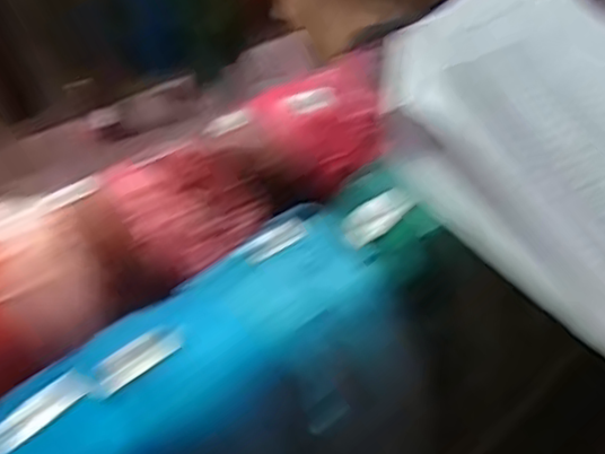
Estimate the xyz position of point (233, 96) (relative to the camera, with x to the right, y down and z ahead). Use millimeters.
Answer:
(-170, -336, 1977)

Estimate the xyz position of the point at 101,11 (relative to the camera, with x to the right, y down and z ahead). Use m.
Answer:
(-0.393, -0.430, 1.596)

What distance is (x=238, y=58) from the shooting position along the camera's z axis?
1897 millimetres

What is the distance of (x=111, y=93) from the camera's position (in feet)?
5.651

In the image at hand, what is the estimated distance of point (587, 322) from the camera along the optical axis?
0.337 m

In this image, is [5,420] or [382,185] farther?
[382,185]

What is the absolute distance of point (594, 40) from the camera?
0.447 m

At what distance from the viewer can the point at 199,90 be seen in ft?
6.405

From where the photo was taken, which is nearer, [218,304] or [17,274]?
[218,304]

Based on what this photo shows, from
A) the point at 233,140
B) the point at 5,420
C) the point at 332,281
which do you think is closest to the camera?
the point at 5,420

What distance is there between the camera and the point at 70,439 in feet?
0.982

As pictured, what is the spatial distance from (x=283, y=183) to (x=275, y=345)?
0.226 m

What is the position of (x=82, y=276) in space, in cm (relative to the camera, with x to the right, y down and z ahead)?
(-12.8, 3.0, 46.7)

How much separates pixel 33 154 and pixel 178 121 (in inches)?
13.86

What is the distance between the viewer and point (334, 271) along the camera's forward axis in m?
0.351

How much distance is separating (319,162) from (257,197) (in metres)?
0.052

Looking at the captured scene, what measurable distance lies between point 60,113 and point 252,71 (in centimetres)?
48.4

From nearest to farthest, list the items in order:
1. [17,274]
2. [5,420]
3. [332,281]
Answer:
[5,420]
[332,281]
[17,274]

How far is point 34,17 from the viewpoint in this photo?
4.882 feet

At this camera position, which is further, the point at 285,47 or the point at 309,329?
the point at 285,47

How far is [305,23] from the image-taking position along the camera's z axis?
1.112 m

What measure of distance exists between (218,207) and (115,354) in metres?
0.192

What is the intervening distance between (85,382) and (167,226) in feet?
0.597
